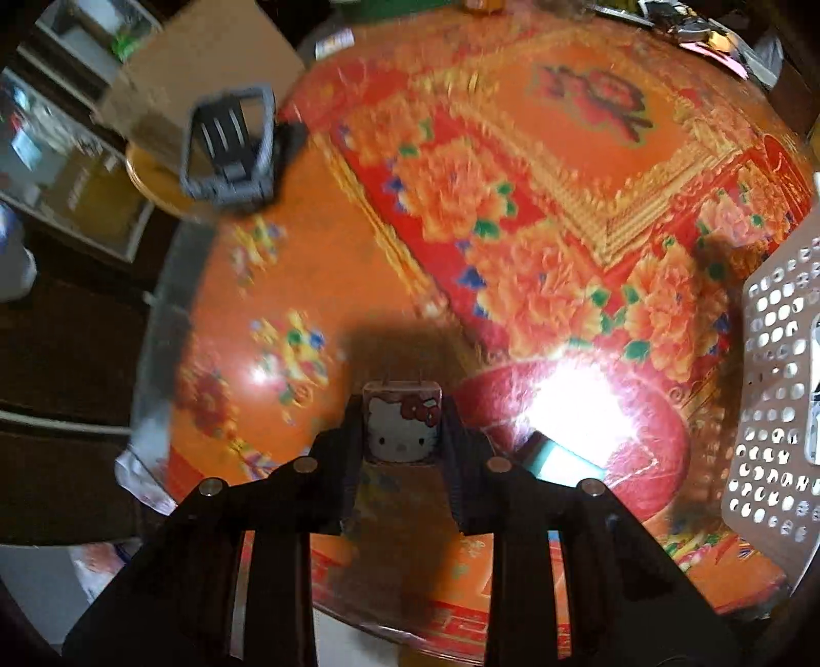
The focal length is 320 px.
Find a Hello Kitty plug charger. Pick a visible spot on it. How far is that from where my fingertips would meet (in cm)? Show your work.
Where the fingertips would meet: at (399, 406), depth ~ 13.1 cm
Hello Kitty plug charger: at (403, 413), depth ~ 10.4 cm
Ahead = object depth - fingertip depth = 10.4 - 13.1 = -2.7 cm
Right of the fingertips ~ 0.1 cm
Down from the fingertips ~ -0.5 cm
Straight-line distance = sqrt(ahead**2 + right**2 + down**2) = sqrt((-2.7)**2 + 0.1**2 + (-0.5)**2) = 2.7 cm
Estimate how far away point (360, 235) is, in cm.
24.0
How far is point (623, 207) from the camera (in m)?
0.180
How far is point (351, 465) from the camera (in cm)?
8.0
